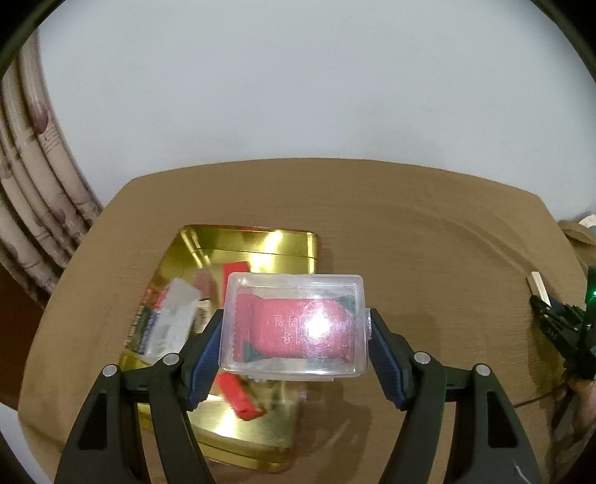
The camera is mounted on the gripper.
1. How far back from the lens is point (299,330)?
I'd say 10cm.
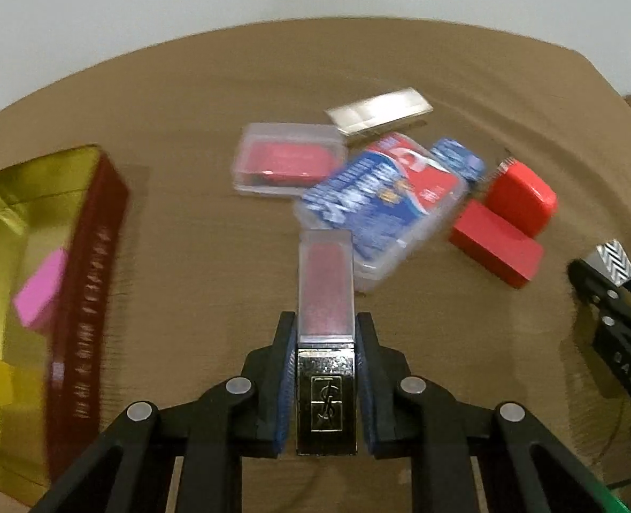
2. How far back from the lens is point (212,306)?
I'd say 19cm.
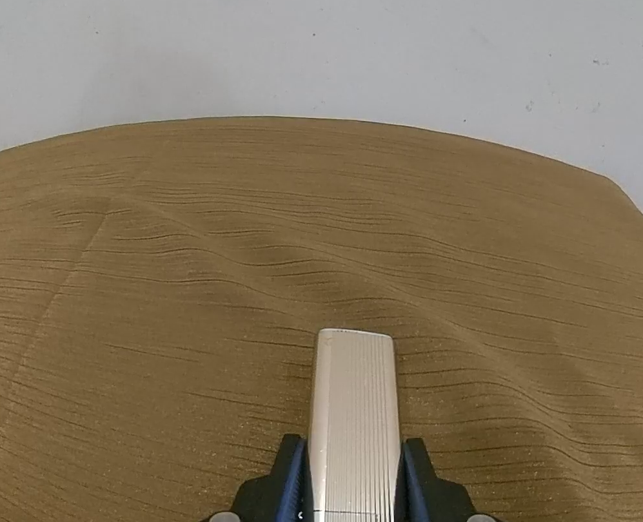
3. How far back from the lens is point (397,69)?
I'd say 34cm.
